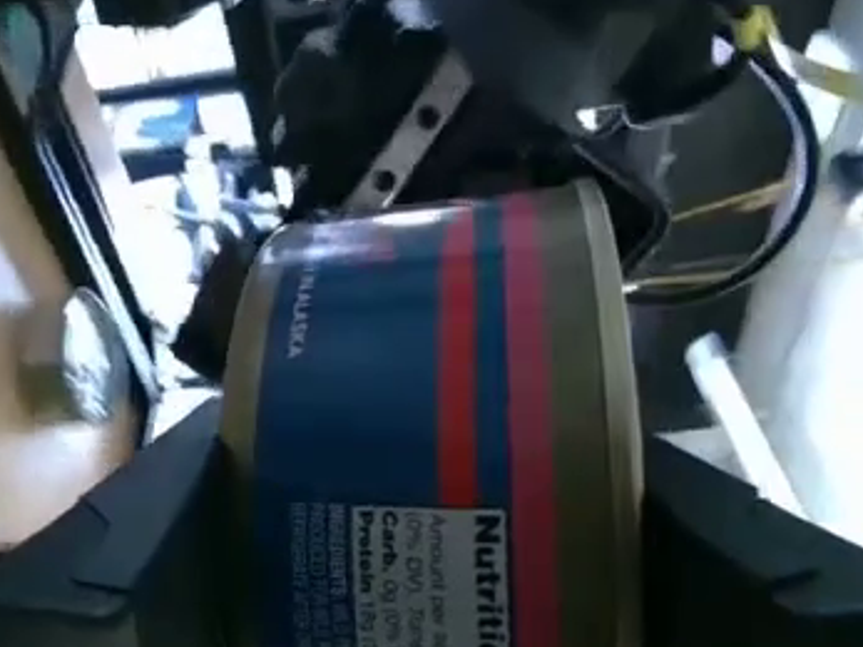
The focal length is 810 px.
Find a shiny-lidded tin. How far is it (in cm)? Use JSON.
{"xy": [431, 429], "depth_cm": 8.3}
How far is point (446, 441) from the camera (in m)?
0.083
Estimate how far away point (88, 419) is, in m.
0.514
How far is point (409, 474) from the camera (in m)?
0.083
